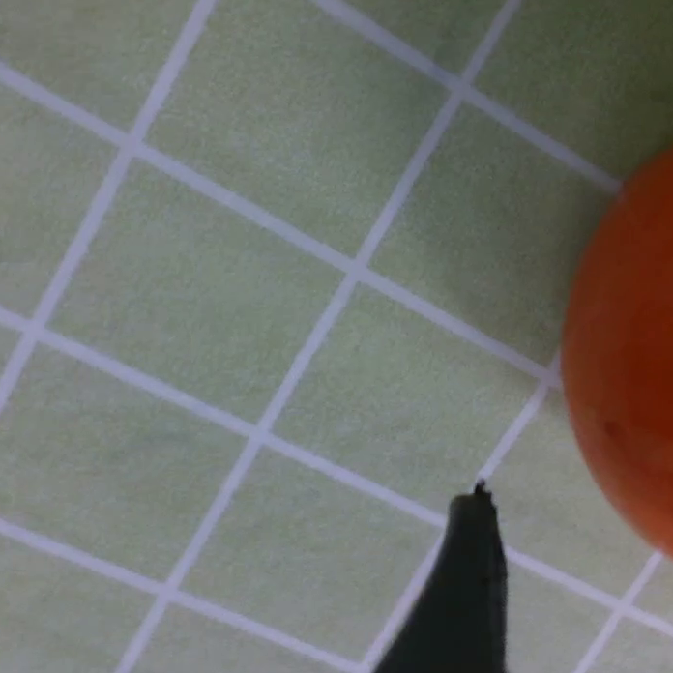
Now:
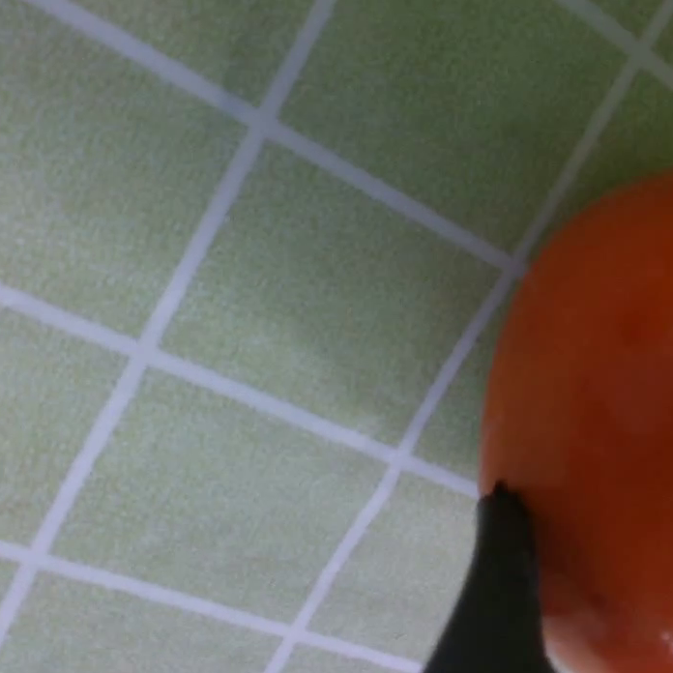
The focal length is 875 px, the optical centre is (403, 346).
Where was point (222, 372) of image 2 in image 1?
[417, 289]
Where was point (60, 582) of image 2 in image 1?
[283, 452]
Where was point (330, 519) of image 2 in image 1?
[494, 421]
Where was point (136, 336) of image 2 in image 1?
[352, 257]
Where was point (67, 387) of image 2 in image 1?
[301, 293]
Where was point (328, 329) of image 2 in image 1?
[501, 258]
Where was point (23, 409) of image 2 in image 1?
[269, 308]
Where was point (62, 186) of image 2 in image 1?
[311, 134]
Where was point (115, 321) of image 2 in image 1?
[340, 242]
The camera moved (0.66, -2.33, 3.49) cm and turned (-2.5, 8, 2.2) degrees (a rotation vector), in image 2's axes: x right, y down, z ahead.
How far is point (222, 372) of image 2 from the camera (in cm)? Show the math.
Same point in image 1: (417, 289)
Lens distortion: small
Corrected for the turn = (417, 289) rotated by (2.5, -8, -2.2) degrees = (291, 252)
Shift in y = 252 - 372 = -120 px
Pixels from centre = 252 - 346 = -94 px
Depth = (focal length * move down - pixels from centre * move ahead) / shift = (875 * (-2.33) - (-94) * 3.49) / (-120) = (-2038.75 - (-328.06)) / (-120) = -1710.69 / (-120) = 14.3 cm
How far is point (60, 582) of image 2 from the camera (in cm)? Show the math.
Same point in image 1: (283, 452)
Lens distortion: small
Corrected for the turn = (283, 452) rotated by (2.5, -8, -2.2) degrees = (160, 423)
Shift in y = 423 - 582 = -159 px
Pixels from centre = 423 - 346 = 77 px
Depth = (focal length * move down - pixels from centre * move ahead) / shift = (875 * (-2.33) - 77 * 3.49) / (-159) = (-2038.75 - 268.73) / (-159) = -2307.48 / (-159) = 14.5 cm
